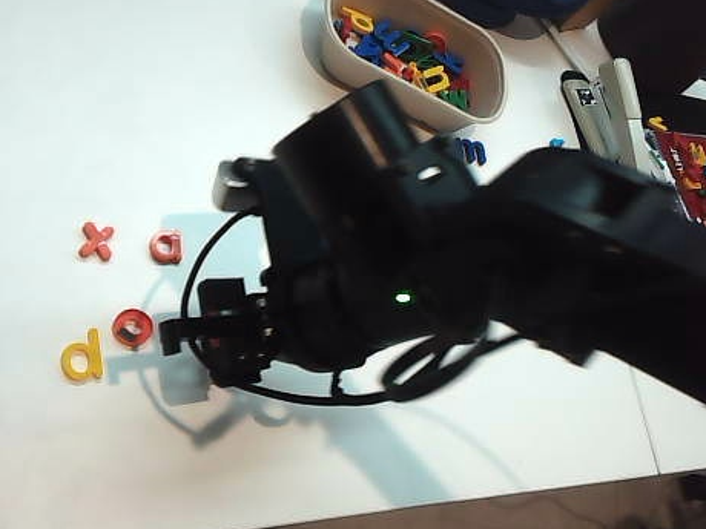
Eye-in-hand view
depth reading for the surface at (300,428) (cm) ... 49
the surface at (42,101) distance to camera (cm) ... 49
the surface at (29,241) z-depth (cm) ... 45
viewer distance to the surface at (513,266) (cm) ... 25
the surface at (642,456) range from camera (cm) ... 64
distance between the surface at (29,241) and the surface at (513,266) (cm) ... 33
